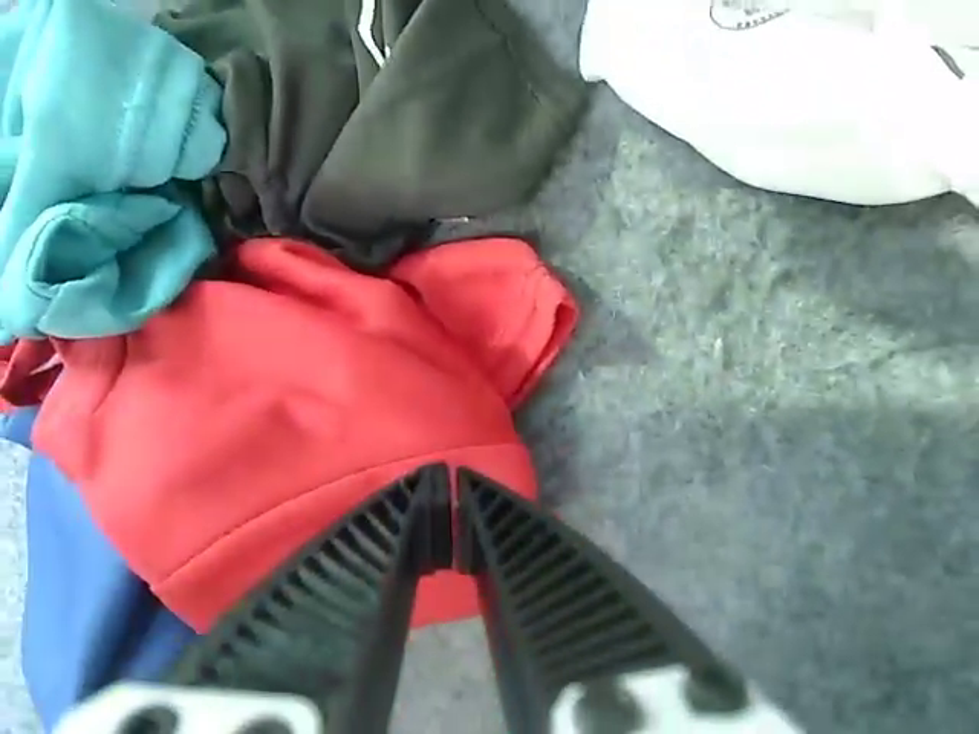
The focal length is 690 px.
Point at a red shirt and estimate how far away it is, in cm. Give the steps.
Pixel: (219, 431)
Edge pixels: (83, 494), (570, 295)
Span in pixels = sqrt((570 - 83)^2 + (494 - 295)^2) = 526 px
True span: about 16.5 cm
Distance = focal length * true span / span in pixels = 690 * 16.5 / 526 = 21.6 cm
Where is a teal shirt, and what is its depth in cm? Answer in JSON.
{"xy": [110, 107], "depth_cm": 22.0}
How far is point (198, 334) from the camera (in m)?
0.234
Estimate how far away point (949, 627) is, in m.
0.244
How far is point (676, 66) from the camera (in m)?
0.260
